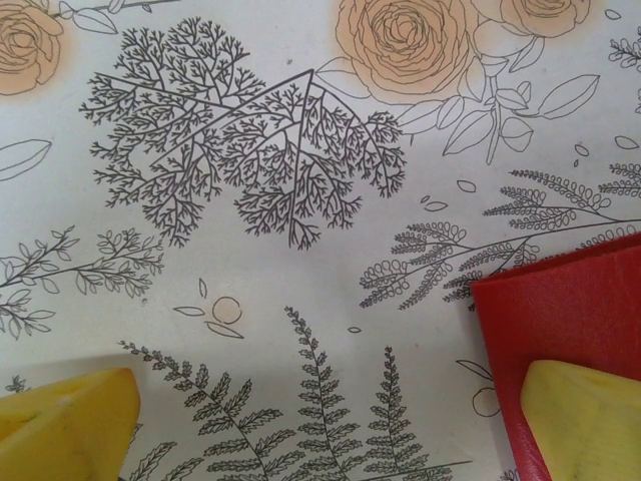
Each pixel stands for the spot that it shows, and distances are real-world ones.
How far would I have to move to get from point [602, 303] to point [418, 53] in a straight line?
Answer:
8 centimetres
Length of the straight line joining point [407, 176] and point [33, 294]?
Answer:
10 centimetres
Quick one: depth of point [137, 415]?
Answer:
10 centimetres
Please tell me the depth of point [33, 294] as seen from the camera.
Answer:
10 centimetres
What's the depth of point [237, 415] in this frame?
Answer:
10 centimetres
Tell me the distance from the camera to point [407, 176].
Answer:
11 centimetres
